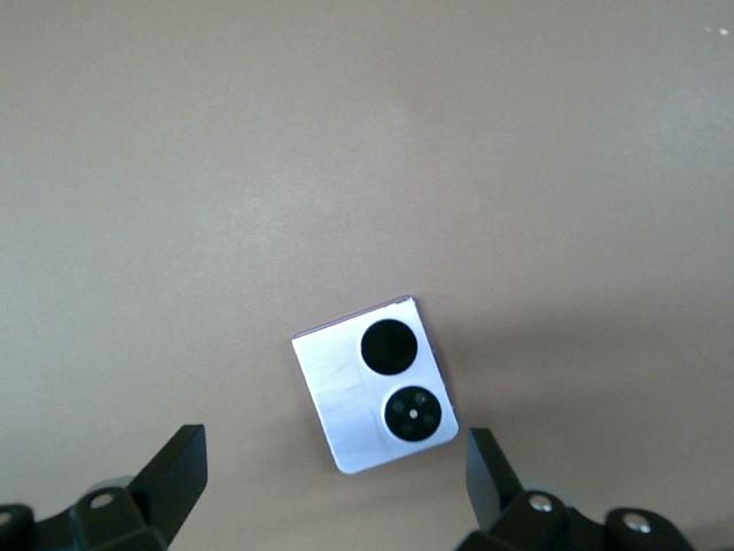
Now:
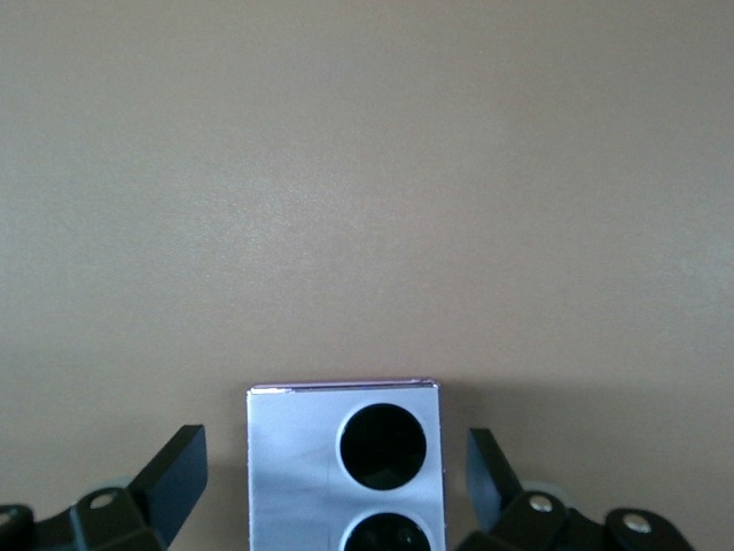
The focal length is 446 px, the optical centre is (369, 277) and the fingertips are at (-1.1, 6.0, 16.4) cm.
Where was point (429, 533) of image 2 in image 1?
[435, 391]
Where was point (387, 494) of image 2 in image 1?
[400, 375]
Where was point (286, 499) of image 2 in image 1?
[339, 399]
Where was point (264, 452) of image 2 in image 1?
[315, 374]
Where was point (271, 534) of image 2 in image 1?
[336, 422]
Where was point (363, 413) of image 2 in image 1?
[370, 329]
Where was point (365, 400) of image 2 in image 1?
[369, 320]
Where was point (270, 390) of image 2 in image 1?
[305, 335]
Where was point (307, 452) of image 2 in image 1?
[342, 366]
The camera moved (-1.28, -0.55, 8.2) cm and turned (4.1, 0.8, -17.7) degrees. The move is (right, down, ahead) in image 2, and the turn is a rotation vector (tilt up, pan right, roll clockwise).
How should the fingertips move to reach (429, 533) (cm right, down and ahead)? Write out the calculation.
Same point in image 1: (435, 391)
Lens distortion: small
Corrected for the turn = (435, 391) rotated by (-4.1, -0.8, 17.7) degrees = (387, 439)
Parallax in y = 439 - 533 = -94 px
Pixels from centre = 439 - 277 = 162 px
Depth = (focal length × move down - pixels from centre × move ahead) / parallax = (446 × (-0.55) - 162 × 8.2) / (-94) = (-245.3 - 1328.4) / (-94) = -1573.7 / (-94) = 16.7 cm
Right of the camera ≈ 2.3 cm
Down from the camera ≈ 9.7 cm
Offset = (right, down, depth) - fingertips = (2.3, 9.7, 16.7) - (-1.1, 6.0, 16.4) = (3.4, 3.7, 0.3) cm
Would the fingertips close on that exact spot? no
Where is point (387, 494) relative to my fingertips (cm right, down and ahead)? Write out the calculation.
Same point in image 1: (400, 375)
Lens distortion: small
Corrected for the turn = (400, 375) rotated by (-4.1, -0.8, 17.7) degrees = (358, 412)
Parallax in y = 412 - 494 = -82 px
Pixels from centre = 412 - 277 = 135 px
Depth = (focal length × move down - pixels from centre × move ahead) / parallax = (446 × (-0.55) - 135 × 8.2) / (-82) = (-245.3 - 1107) / (-82) = -1352.3 / (-82) = 16.5 cm
Right of the camera = (x - centre x) × depth / focal length = (387 - 369) × 16.5 / 446 = 0.7 cm
Down from the camera = (y - centre y) × depth / focal length = (494 - 277) × 16.5 / 446 = 8.0 cm
Offset = (right, down, depth) - fingertips = (0.7, 8.0, 16.5) - (-1.1, 6.0, 16.4) = (1.8, 2.0, 0.1) cm
Would the fingertips close on that exact spot? no
